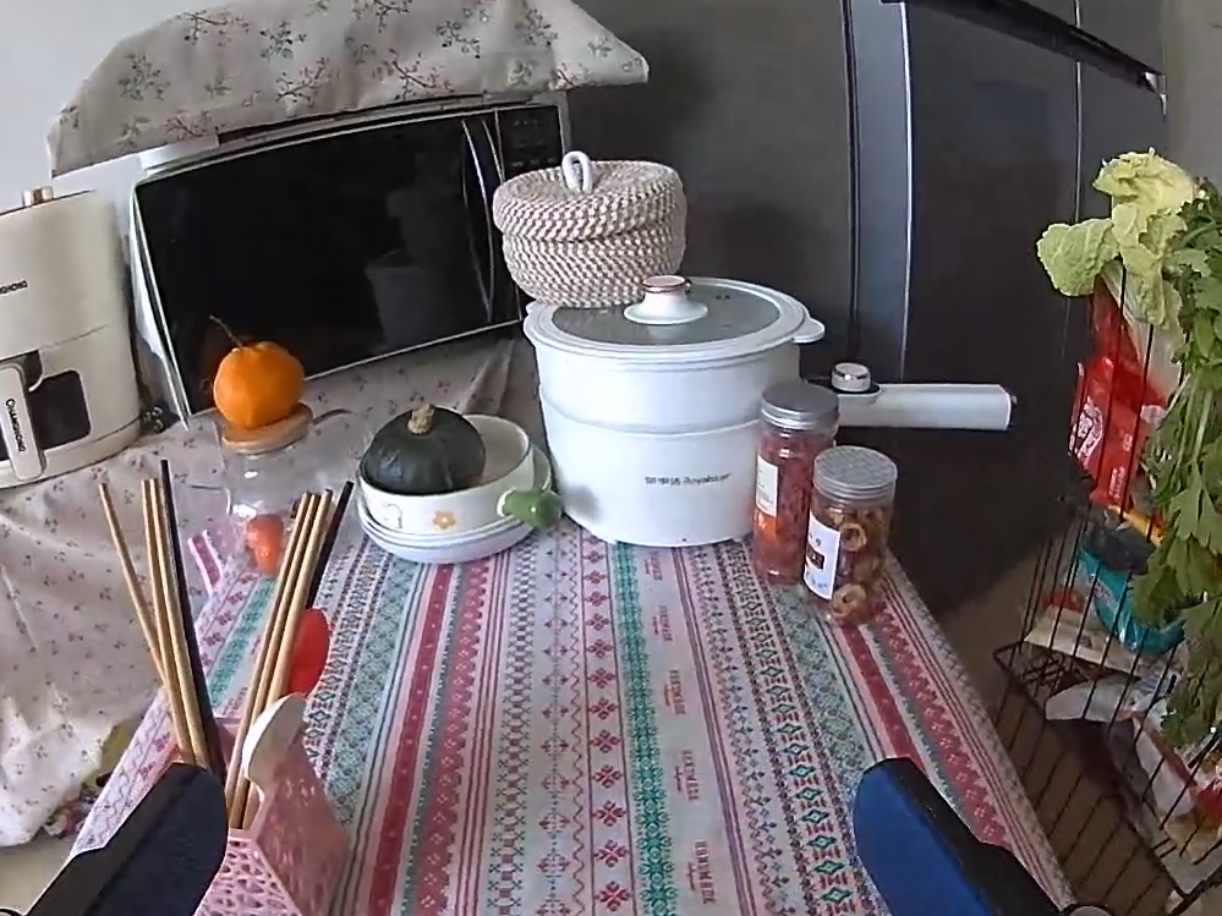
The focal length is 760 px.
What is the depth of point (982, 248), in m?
0.651
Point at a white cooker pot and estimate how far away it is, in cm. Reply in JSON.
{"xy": [651, 390], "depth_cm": 52.4}
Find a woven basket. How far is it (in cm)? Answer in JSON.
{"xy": [590, 230], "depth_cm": 54.7}
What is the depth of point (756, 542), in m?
0.570
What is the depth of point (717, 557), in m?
0.601
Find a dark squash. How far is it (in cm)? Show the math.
Location: (427, 450)
Edge pixels: (366, 450), (485, 450)
Apparent span = 485 - 366 = 119 px
Physical span ≈ 9.9 cm
Distance = focal length × physical span / apparent span = 760 × 9.9 / 119 = 63.2 cm
